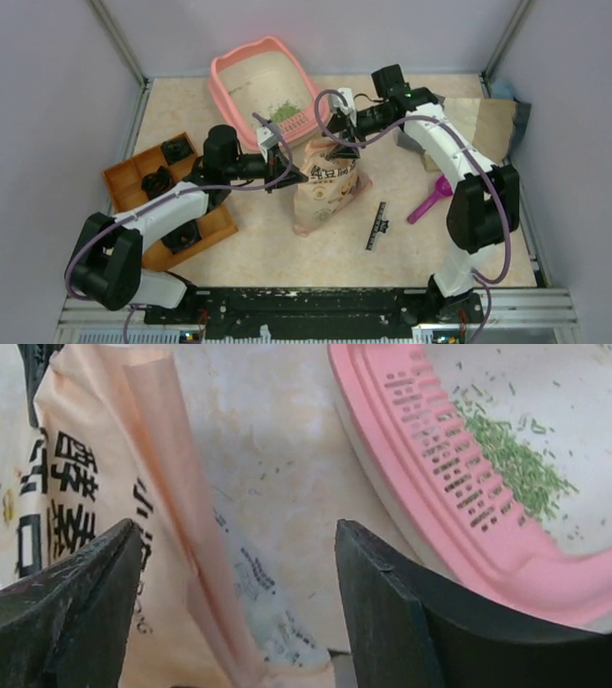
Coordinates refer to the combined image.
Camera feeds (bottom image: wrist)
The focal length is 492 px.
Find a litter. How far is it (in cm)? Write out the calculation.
Pixel: (513, 461)
Opposite edges: (470, 410), (558, 508)
Apparent size = sqrt((558 - 470)^2 + (508 - 410)^2) = 132 px
True size ≈ 11.2 cm
Distance from the camera = focal length * true size / apparent size = 492 * 11.2 / 132 = 41.7 cm
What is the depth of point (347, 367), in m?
0.342
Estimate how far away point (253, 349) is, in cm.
43.3
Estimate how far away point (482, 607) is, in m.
0.086
